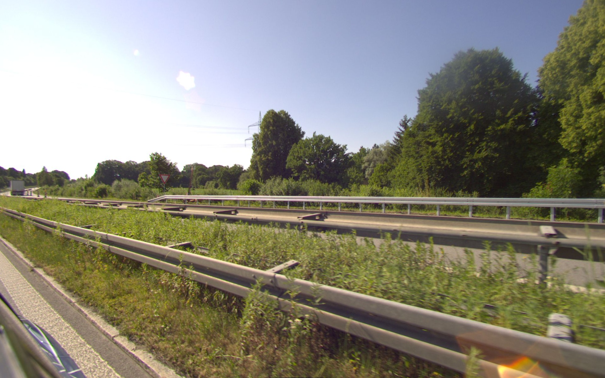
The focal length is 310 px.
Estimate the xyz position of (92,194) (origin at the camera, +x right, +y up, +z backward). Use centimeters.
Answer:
(-3914, -116, -5992)

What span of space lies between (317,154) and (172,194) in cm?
4388

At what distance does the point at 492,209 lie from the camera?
50.5ft

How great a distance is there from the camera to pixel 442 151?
37.0m

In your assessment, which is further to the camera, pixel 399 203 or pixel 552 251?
pixel 399 203

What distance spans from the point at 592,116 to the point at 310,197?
84.2 feet

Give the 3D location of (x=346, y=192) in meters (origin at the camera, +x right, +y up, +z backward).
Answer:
(3.17, -0.28, -20.40)

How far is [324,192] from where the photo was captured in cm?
2149

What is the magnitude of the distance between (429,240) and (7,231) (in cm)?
1382

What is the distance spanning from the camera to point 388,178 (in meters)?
55.8

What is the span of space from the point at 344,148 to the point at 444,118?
42.6 m

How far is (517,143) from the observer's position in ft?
109

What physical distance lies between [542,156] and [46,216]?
4039cm

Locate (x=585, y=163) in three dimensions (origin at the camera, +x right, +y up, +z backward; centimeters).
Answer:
(2728, 223, -2976)

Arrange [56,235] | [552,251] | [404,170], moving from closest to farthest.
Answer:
1. [552,251]
2. [56,235]
3. [404,170]

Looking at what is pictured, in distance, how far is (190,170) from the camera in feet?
103

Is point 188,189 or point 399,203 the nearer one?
point 399,203

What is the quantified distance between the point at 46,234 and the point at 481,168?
37322 mm

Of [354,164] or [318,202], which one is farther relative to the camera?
[354,164]

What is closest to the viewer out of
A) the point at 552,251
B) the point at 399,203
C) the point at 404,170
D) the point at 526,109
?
the point at 552,251

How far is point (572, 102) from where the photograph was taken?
29214 millimetres

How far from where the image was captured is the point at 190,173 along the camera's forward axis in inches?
1236

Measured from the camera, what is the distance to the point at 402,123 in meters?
56.4
